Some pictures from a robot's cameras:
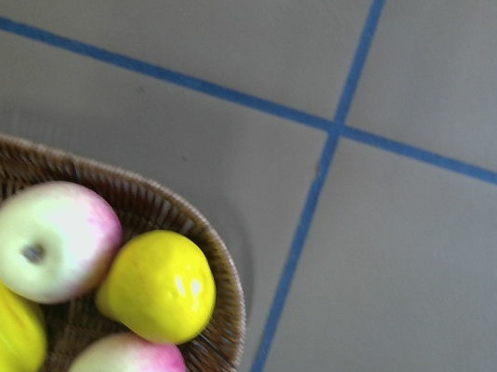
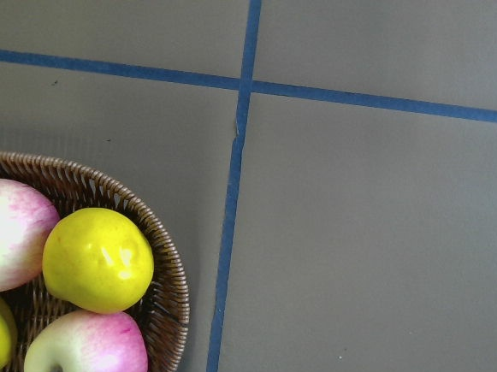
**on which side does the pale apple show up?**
left

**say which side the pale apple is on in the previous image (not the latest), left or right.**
left

